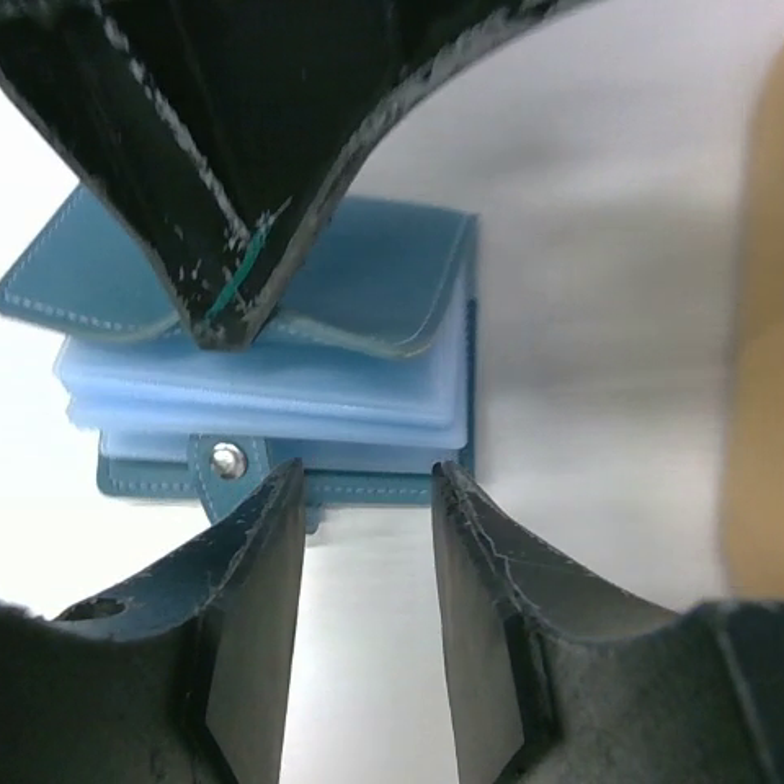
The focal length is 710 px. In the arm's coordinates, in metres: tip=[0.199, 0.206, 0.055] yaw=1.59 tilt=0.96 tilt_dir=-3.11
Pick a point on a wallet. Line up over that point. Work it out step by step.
Wallet: at (345, 392)
Going straight down, the gripper lands at: (369, 469)
Offset right in the picture ≈ -0.005 m
Offset up in the picture ≈ 0.018 m
Picture right, in the arm's axes = (cos(yaw), sin(yaw)) = (cos(1.59), sin(1.59)) = (-0.019, 1.000)
Picture up, in the arm's axes = (-sin(yaw), cos(yaw)) = (-1.000, -0.019)
Move = offset right × picture right + offset up × picture up = -0.005 × (-0.019, 1.000) + 0.018 × (-1.000, -0.019) = (-0.018, -0.005) m
Goal = tip + move = (0.199, 0.206) + (-0.018, -0.005) = (0.181, 0.201) m
Length of the move = √((-0.018)² + (-0.005)²) = 0.019 m
Already lined up (within 0.02 m)? 0.019 < 0.02, so yes
